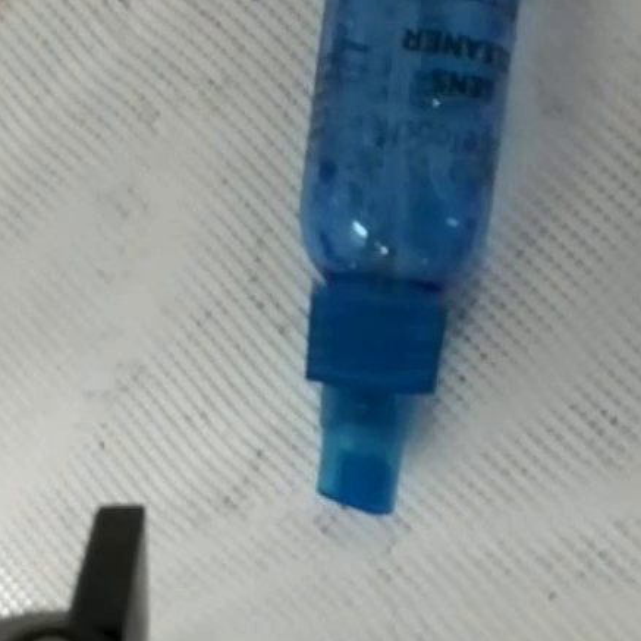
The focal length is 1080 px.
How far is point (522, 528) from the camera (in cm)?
19.2
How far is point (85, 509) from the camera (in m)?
0.218
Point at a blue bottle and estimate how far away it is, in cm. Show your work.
Location: (417, 144)
Opposite edges: (304, 186), (489, 209)
Size in the image = sqrt((489 - 304)^2 + (209 - 186)^2) = 186 px
Physical size ≈ 3.1 cm
Distance = focal length * physical size / size in the image = 1080 * 3.1 / 186 = 18.0 cm
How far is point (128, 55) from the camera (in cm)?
20.7
